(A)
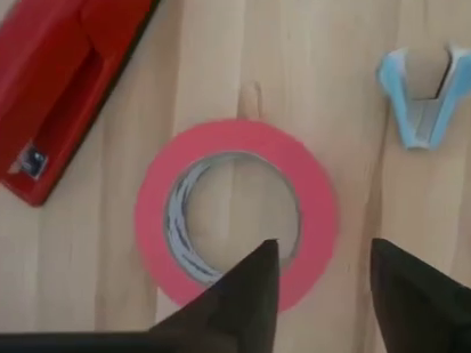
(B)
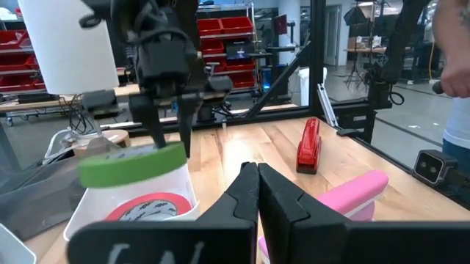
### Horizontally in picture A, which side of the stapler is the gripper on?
right

